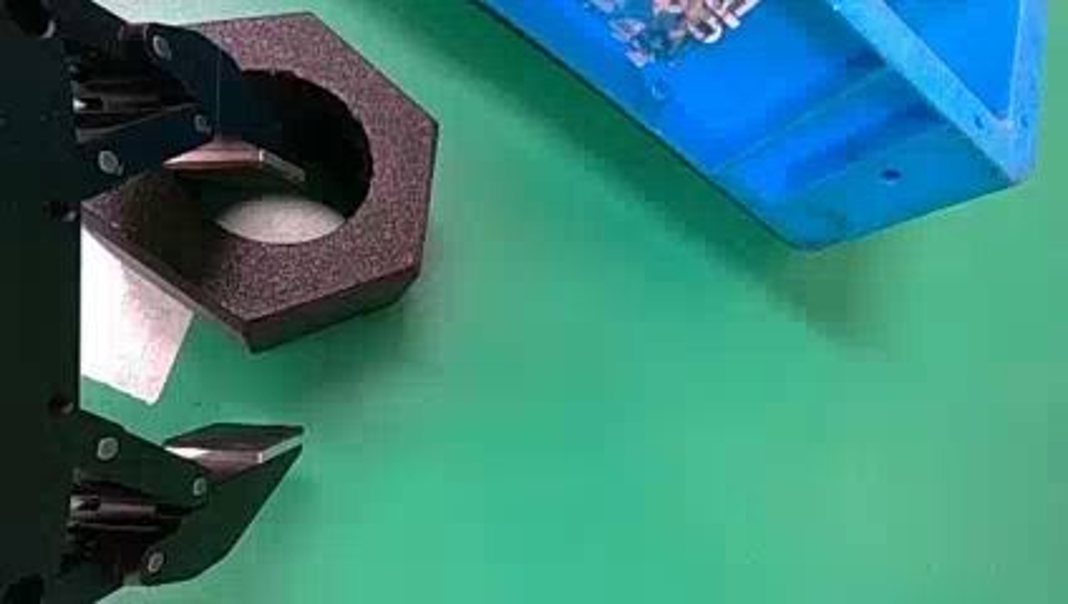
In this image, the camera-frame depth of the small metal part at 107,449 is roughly 9 centimetres.
